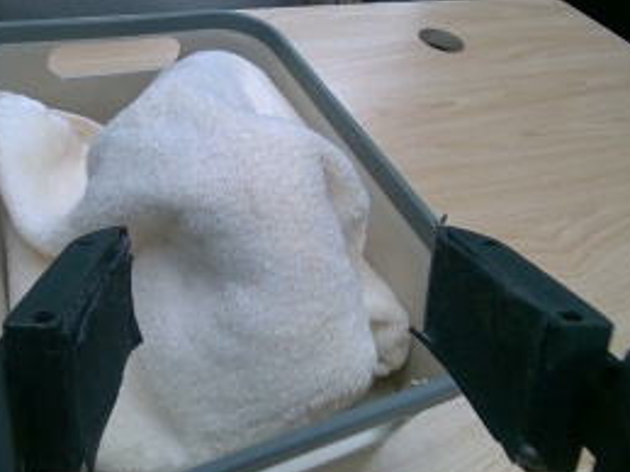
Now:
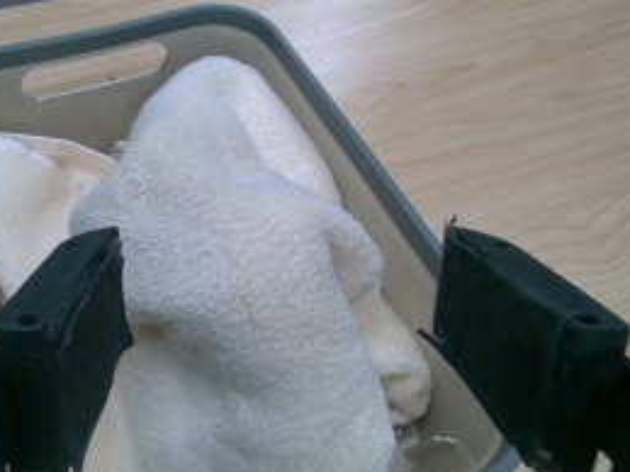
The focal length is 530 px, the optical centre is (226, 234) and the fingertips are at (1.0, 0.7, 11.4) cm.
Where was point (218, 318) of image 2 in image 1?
[225, 206]
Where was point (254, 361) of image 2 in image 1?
[253, 247]
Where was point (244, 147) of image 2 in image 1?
[249, 107]
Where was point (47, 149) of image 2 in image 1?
[65, 117]
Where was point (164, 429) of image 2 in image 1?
[162, 326]
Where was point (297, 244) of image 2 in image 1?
[297, 157]
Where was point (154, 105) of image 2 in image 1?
[171, 67]
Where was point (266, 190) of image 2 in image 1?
[270, 119]
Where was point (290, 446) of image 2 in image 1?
[283, 330]
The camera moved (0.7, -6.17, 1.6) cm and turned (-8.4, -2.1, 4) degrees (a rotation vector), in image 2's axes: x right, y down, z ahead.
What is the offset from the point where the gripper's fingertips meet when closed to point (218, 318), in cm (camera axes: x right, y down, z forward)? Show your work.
In image 1: (225, 206)
Lens distortion: small
With the camera's turn undone = (225, 206) rotated by (8.4, 2.1, -4) degrees = (240, 126)
Shift in y = 126 − 318 = -192 px
Pixels from centre = 126 − 234 = -108 px
Depth = (focal length × move down − pixels from centre × move ahead) / shift = (530 × (-6.17) − (-108) × 1.6) / (-192) = (-3270.1 − (-172.8)) / (-192) = -3097.3 / (-192) = 16.1 cm
Right of the camera = (x − centre x) × depth / focal length = (218 − 226) × 16.1 / 530 = -0.2 cm
Down from the camera = (y − centre y) × depth / focal length = (318 − 234) × 16.1 / 530 = 2.6 cm
Offset = (right, down, depth) − fingertips = (-0.2, 2.6, 16.1) − (1.0, 0.7, 11.4) = (-1.2, 1.9, 4.7) cm
Between the fingers? no
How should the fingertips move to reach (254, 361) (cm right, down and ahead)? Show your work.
In image 1: (253, 247)
Lens distortion: small
With the camera's turn undone = (253, 247) rotated by (8.4, 2.1, -4) degrees = (271, 166)
Shift in y = 166 − 361 = -195 px
Pixels from centre = 166 − 234 = -68 px
Depth = (focal length × move down − pixels from centre × move ahead) / shift = (530 × (-6.17) − (-68) × 1.6) / (-195) = (-3270.1 − (-108.8)) / (-195) = -3161.3 / (-195) = 16.2 cm
Right of the camera = (x − centre x) × depth / focal length = (254 − 226) × 16.2 / 530 = 0.9 cm
Down from the camera = (y − centre y) × depth / focal length = (361 − 234) × 16.2 / 530 = 3.9 cm
Offset = (right, down, depth) − fingertips = (0.9, 3.9, 16.2) − (1.0, 0.7, 11.4) = (-0.1, 3.2, 4.8) cm
Between the fingers? no
